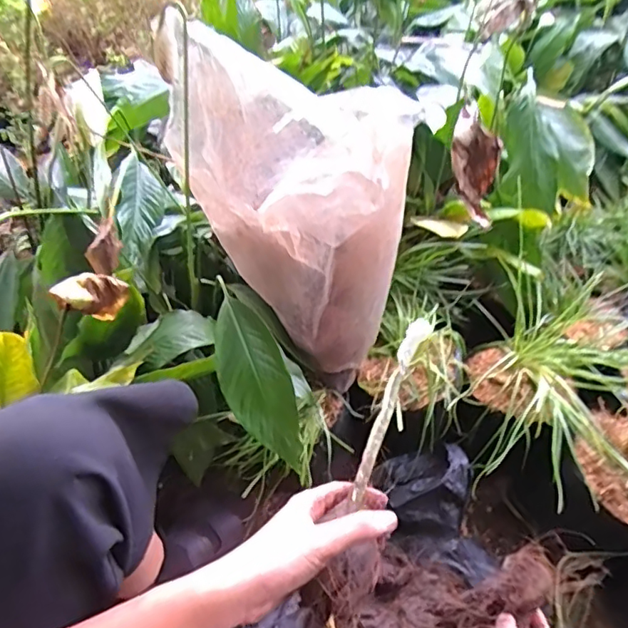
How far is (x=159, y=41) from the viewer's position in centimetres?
47.8

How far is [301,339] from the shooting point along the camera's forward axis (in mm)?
652

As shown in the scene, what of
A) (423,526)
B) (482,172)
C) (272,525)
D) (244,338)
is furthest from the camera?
(423,526)

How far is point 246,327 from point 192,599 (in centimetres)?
27.5

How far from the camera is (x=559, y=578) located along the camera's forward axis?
2.307 feet

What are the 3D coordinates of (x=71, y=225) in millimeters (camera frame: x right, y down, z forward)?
(-289, -105, 652)

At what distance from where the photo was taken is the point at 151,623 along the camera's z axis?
0.325 metres

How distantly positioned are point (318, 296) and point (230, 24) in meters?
0.545

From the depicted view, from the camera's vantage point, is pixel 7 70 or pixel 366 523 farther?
pixel 7 70

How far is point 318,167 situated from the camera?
1.626ft

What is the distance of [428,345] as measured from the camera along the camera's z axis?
2.492 feet

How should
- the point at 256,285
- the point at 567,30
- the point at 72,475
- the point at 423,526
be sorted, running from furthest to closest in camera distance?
the point at 567,30, the point at 423,526, the point at 256,285, the point at 72,475

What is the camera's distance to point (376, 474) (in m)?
0.782

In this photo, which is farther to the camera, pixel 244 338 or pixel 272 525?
pixel 244 338

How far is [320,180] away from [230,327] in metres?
0.175

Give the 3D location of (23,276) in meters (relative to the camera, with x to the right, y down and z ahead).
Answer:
(-0.366, -0.048, 0.688)

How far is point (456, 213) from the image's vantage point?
838 mm

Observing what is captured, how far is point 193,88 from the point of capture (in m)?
0.553

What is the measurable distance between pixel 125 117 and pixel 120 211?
210mm

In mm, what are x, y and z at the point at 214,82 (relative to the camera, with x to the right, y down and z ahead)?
(-106, -247, 584)

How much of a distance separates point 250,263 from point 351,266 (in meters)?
0.118

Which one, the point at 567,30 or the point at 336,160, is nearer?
the point at 336,160

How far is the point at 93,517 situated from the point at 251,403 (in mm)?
236
